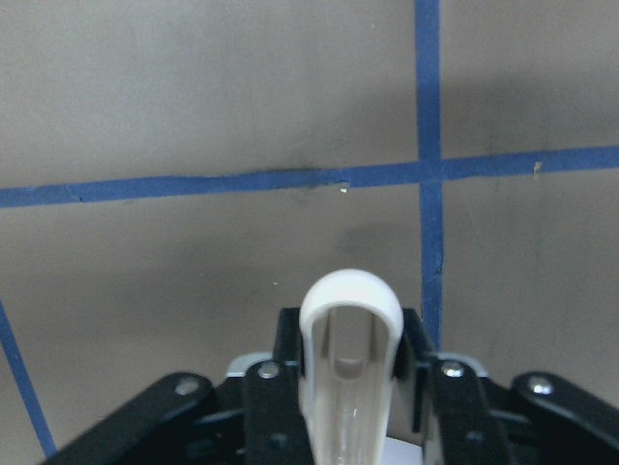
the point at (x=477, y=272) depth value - 21 centimeters
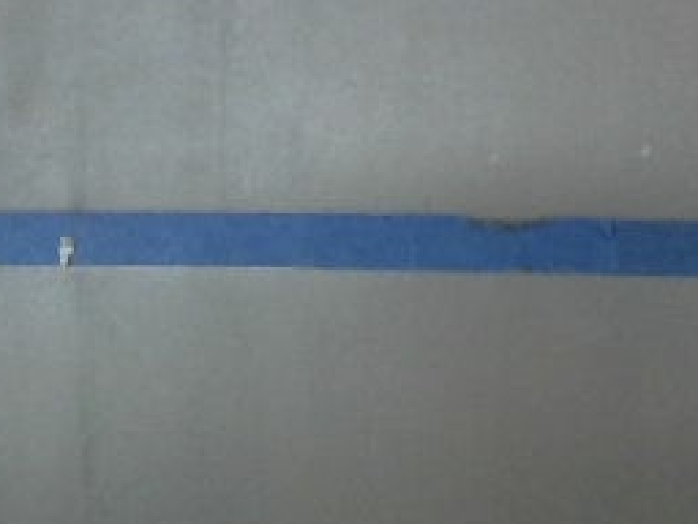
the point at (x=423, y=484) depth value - 22 centimeters
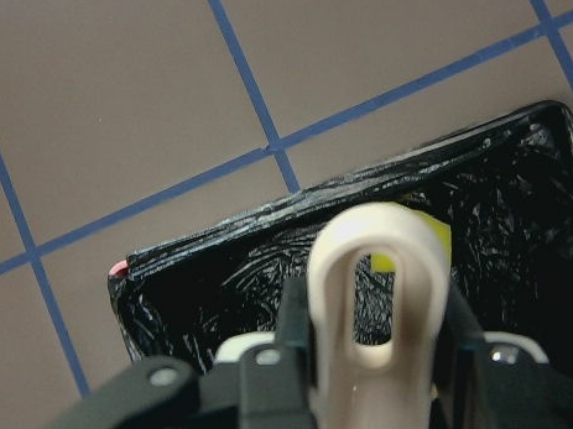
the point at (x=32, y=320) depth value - 49 centimeters
